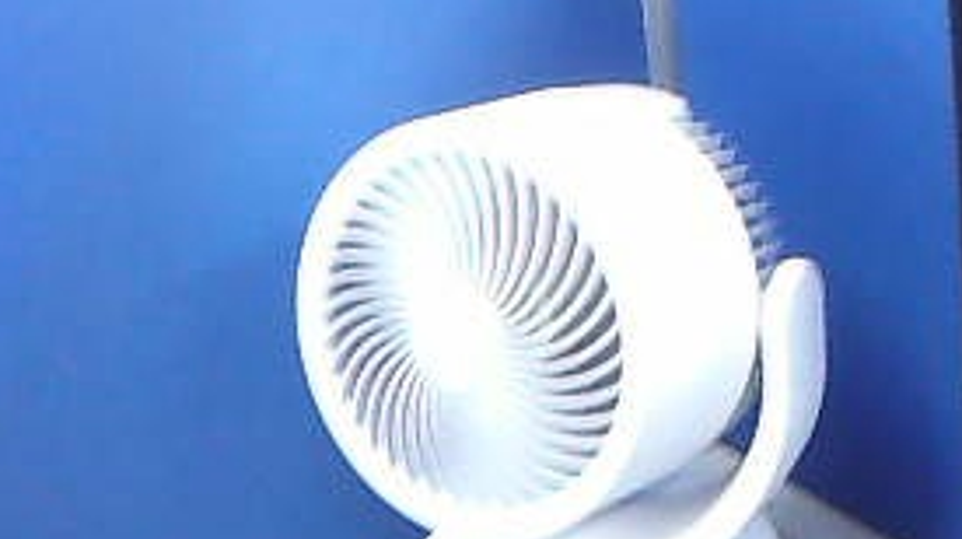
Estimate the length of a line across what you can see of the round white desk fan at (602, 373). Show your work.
Physical size ≈ 23.6 cm
Edges: (310, 377), (824, 370)
Size in the image = √((824 − 310)² + (377 − 370)²) = 514 px
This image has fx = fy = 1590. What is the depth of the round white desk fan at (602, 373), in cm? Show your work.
Distance from the camera = focal length × physical size / size in the image = 1590 × 23.6 / 514 = 73.0 cm
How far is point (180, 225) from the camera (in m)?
0.721
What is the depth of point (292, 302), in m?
0.769
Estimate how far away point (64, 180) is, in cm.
68.3
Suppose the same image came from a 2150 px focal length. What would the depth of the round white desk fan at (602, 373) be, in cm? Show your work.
Distance from the camera = focal length × physical size / size in the image = 2150 × 23.6 / 514 = 98.7 cm
